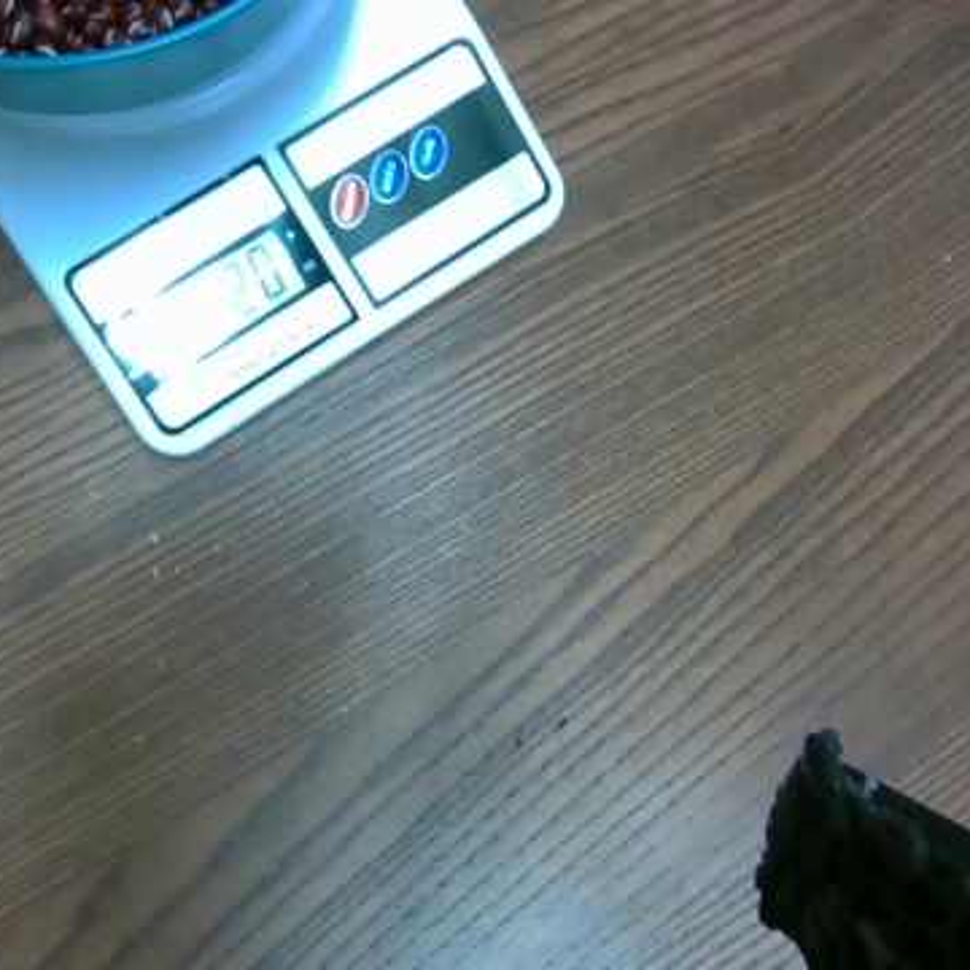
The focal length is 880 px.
Question: Given the gripper's current pointing direction, how far ahead of the fingertips is the bowl @ <119, 79>, in cm? No need to be exact.
Answer: ~16 centimeters

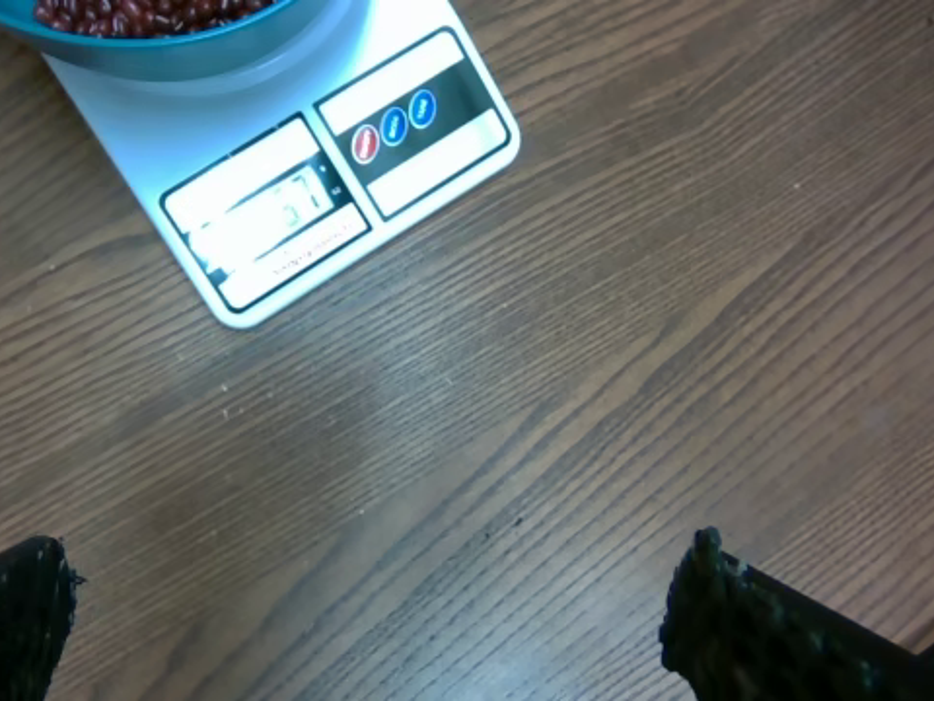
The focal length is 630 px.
Question: Given the gripper's current pointing direction, how far ahead of the fingertips is the white scale @ <287, 158>, in cm? No need to be exact.
Answer: ~19 centimeters

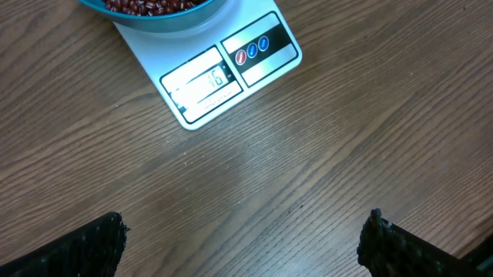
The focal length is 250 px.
Question: Given the gripper's current pointing direction, how far ahead of the fingertips is the blue bowl @ <175, 22>, in cm? No need to be exact.
Answer: ~15 centimeters

